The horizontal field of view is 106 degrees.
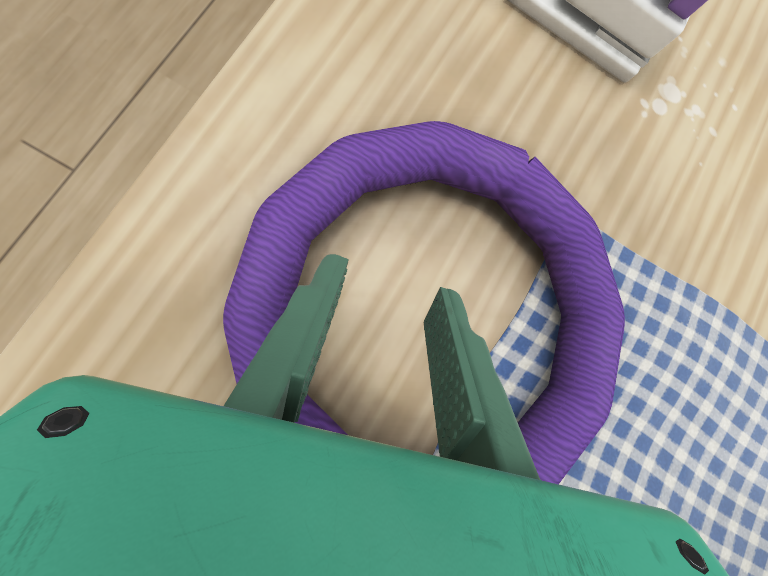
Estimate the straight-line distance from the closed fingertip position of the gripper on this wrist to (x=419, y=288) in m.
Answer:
0.051

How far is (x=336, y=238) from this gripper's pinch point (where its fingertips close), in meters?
0.061

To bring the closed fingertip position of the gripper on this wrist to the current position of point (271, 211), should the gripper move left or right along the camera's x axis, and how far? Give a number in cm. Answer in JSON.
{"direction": "left", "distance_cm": 6.1}

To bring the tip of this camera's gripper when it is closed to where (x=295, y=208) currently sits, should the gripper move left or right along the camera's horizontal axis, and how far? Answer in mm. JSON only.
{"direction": "left", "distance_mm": 49}

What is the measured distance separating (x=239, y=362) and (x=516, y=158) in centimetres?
19.3

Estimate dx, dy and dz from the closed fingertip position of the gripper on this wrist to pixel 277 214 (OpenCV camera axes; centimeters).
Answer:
(-5.8, -3.5, 0.5)

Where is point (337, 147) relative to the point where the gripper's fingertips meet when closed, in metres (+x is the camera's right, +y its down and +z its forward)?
(-0.029, -0.075, 0.015)

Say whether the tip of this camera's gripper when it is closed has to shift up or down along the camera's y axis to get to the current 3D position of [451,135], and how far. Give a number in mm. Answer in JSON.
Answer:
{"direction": "up", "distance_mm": 86}

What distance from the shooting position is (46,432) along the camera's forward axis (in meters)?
0.035

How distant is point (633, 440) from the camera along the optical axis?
204 mm

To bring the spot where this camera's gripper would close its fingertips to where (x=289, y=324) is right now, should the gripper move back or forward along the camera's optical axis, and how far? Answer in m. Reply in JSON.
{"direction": "back", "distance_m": 0.065}

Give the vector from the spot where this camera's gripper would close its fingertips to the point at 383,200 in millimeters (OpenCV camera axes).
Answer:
(-3, -56, 48)

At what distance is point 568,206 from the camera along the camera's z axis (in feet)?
0.575

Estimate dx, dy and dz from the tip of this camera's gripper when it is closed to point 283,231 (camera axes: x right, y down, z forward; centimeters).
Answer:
(-5.5, -2.6, 0.5)

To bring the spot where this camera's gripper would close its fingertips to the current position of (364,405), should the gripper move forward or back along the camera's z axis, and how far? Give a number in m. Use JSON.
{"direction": "forward", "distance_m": 0.035}

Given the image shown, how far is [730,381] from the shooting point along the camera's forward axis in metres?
0.219

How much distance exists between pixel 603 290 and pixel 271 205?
0.649ft

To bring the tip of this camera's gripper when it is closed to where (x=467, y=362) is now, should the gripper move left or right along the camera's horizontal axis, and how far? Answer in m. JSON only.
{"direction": "right", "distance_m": 0.024}

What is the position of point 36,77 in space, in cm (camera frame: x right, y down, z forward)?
(-115.9, -70.2, 96.1)

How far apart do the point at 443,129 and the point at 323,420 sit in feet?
0.583
